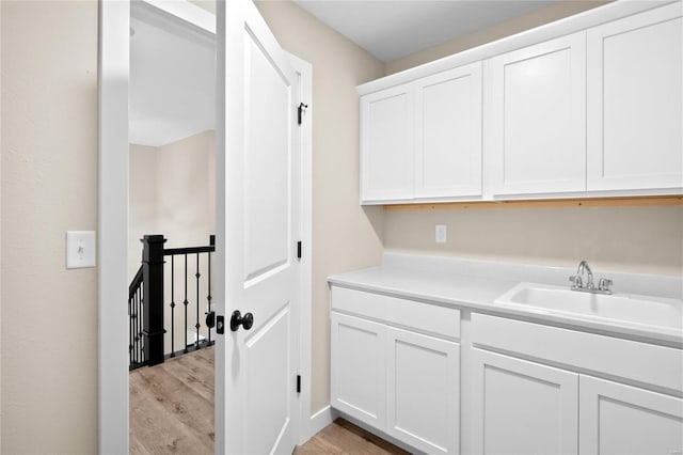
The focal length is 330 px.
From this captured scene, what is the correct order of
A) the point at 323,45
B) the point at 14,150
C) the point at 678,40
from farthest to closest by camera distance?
1. the point at 323,45
2. the point at 678,40
3. the point at 14,150

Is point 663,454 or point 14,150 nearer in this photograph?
point 14,150

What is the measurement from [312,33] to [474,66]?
955 mm

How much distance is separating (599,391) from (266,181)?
1483 millimetres

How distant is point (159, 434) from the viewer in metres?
2.01

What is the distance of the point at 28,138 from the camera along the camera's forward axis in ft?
3.13

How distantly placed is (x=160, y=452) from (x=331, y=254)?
57.7 inches

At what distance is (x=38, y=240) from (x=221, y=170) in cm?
56

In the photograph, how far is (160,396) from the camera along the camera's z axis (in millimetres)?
2418

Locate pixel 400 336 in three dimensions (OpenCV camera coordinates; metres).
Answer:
(0.31, 0.58, 1.75)

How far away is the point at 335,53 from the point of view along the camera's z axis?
2.14 meters

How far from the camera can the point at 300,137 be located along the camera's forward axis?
1.88 m

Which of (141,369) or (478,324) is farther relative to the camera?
(141,369)

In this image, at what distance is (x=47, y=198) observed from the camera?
990 mm

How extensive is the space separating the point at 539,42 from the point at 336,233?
1.47 metres

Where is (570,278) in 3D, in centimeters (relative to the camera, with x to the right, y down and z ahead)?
(119, 26, 173)

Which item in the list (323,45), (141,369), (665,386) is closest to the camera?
(665,386)

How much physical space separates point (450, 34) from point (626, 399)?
216 centimetres

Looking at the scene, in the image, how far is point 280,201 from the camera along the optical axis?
1505mm

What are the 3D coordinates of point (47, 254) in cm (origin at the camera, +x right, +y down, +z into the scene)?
(-88, 8, 99)

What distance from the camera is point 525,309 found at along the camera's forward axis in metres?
1.37

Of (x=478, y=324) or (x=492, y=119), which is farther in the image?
(x=492, y=119)

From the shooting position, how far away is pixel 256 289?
125cm
